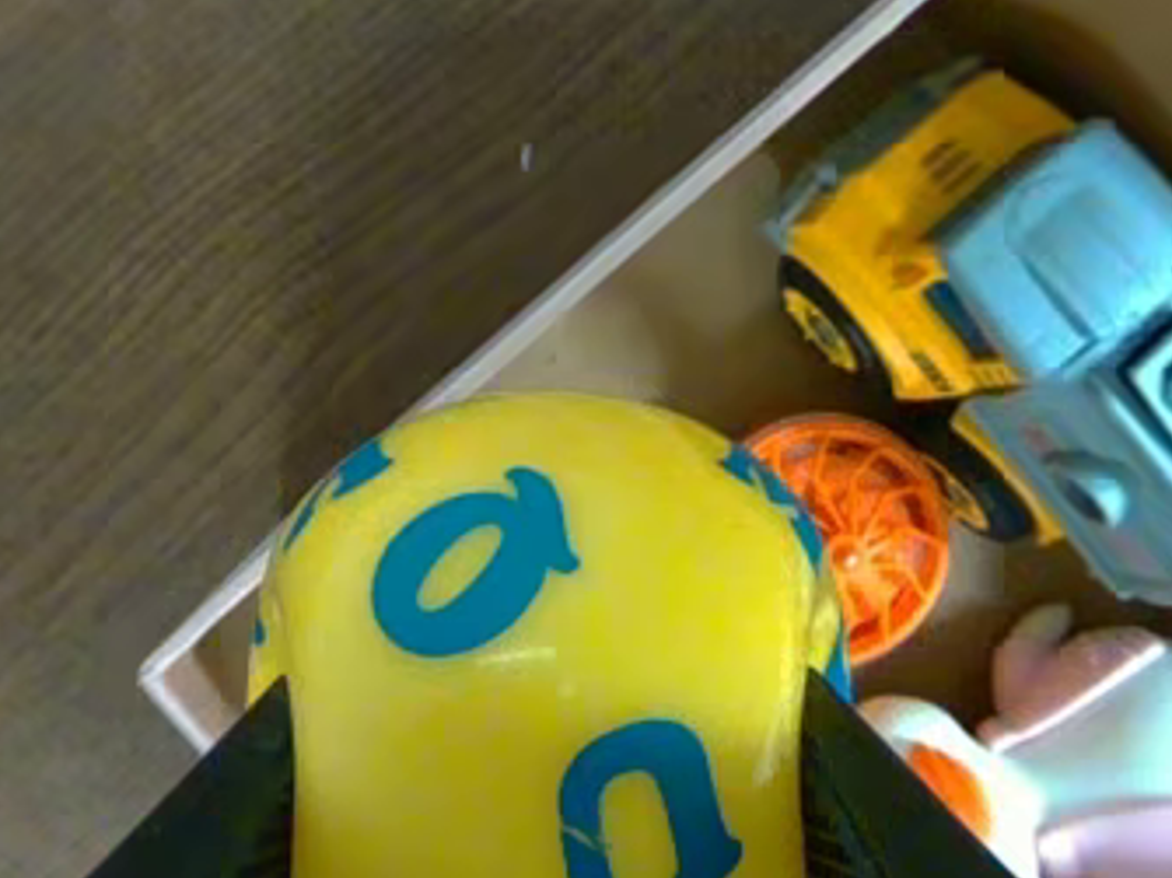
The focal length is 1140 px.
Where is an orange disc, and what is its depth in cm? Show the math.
Pixel: (855, 470)
Edge pixels: (817, 414), (919, 621)
Span in the image = √((919 − 817)² + (621 − 414)²) = 231 px
Physical span ≈ 4.7 cm
Depth = focal length × physical span / span in the image = 1140 × 4.7 / 231 = 23.2 cm
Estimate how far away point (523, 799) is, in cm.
7.4
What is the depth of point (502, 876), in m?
0.073
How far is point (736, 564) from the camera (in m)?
0.084
